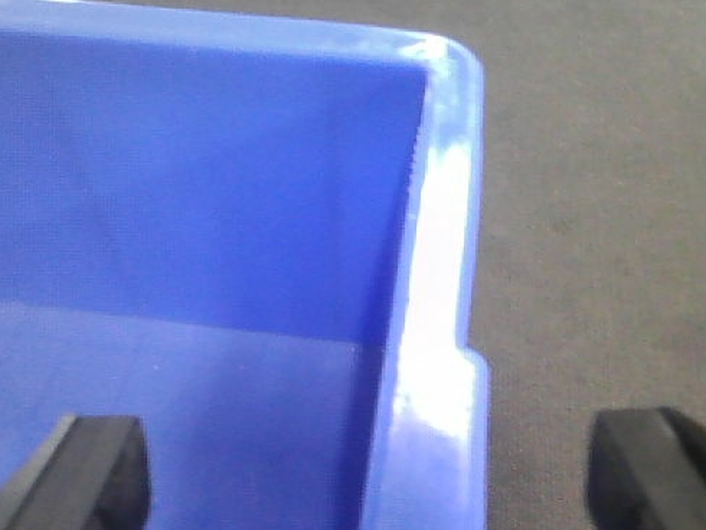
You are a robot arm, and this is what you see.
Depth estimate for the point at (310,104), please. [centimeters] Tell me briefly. Looking through the camera, the point at (310,104) is about 25.6 cm away.
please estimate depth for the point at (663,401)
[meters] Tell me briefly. The distance between the lens and the point at (663,401) is 0.356 m.
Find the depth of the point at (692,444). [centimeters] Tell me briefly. The point at (692,444) sits 9.9 cm from the camera.
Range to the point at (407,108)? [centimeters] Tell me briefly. Relative to the camera, the point at (407,108) sits at a depth of 25.1 cm.
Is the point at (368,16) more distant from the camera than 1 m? Nope.
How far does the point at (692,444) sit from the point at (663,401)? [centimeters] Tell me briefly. Taking depth into account, the point at (663,401) and the point at (692,444) are 28.2 cm apart.
